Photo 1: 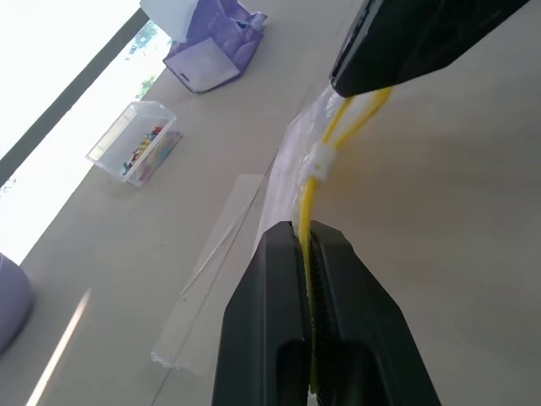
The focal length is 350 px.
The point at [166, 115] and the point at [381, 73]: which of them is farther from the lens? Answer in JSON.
{"result": "point at [166, 115]"}

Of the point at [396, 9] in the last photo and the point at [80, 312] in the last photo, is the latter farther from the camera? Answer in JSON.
{"result": true}

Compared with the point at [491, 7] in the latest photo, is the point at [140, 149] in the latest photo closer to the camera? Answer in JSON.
{"result": false}

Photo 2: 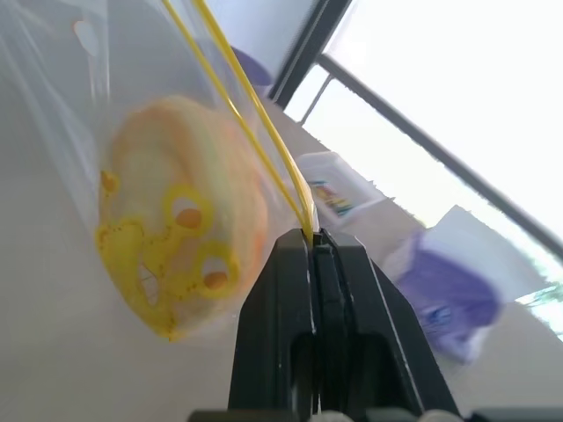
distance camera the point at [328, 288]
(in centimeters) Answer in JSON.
{"result_cm": 6.9}

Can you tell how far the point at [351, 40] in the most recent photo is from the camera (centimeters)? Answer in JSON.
{"result_cm": 83.3}

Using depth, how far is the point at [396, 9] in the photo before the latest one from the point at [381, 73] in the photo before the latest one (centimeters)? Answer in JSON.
{"result_cm": 1.6}

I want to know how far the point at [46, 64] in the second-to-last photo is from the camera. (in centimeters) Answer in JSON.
{"result_cm": 68.3}

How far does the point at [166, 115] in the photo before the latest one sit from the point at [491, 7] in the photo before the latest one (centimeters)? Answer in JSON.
{"result_cm": 40.3}

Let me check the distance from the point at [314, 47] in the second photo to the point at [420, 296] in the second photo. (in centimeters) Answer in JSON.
{"result_cm": 66.0}

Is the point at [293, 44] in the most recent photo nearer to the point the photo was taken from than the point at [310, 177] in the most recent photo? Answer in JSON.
{"result": false}

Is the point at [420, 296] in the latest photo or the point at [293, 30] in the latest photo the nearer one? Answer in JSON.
{"result": "point at [420, 296] in the latest photo"}

